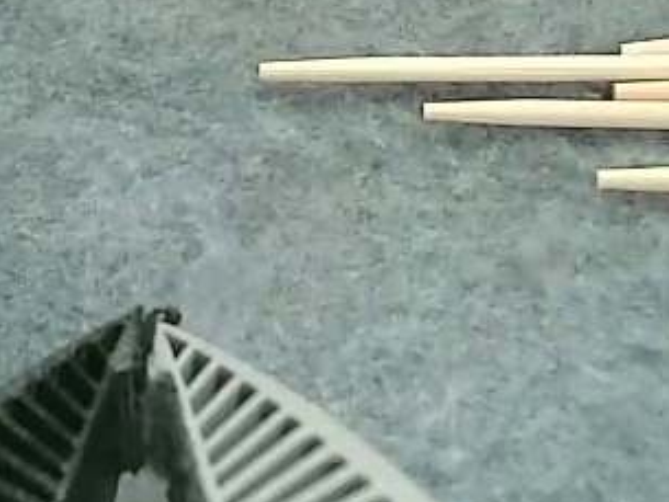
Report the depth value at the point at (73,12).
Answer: About 23.6 centimeters
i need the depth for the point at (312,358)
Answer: About 19.8 centimeters
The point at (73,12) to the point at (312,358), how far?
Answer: About 10.6 centimeters
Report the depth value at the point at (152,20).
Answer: About 23.5 centimeters
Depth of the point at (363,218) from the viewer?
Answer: About 21.2 centimeters
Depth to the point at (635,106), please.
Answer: About 21.9 centimeters
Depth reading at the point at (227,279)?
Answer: About 20.5 centimeters
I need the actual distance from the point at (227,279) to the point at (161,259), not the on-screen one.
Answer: About 1.5 centimeters
